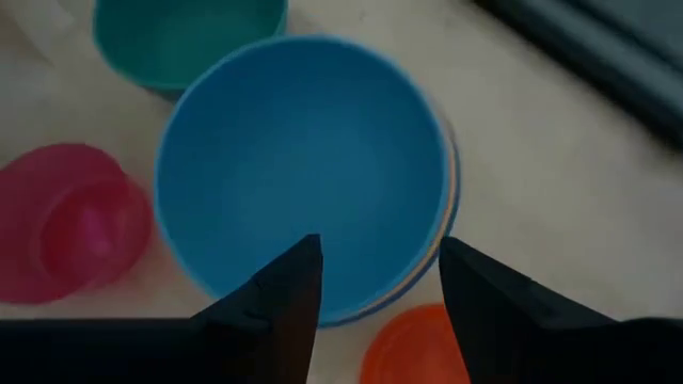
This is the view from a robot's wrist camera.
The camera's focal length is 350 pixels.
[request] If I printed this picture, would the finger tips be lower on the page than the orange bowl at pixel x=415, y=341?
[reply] No.
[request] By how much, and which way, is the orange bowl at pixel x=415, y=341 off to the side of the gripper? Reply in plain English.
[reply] Just about 4.2 centimeters to the right.
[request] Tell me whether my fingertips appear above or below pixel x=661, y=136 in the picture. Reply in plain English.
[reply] In the picture, the fingertips are below pixel x=661, y=136.
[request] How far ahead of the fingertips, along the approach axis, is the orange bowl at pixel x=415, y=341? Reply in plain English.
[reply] It's 10.7 centimeters.
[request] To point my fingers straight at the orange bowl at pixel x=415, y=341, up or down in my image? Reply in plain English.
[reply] Direction: down.
